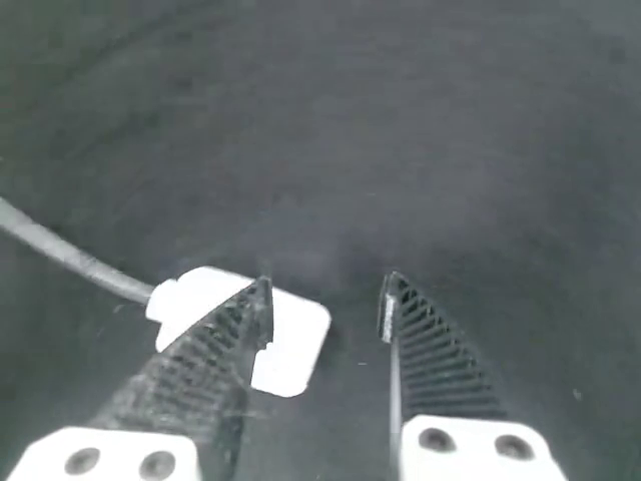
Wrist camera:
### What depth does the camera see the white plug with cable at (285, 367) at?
144 millimetres

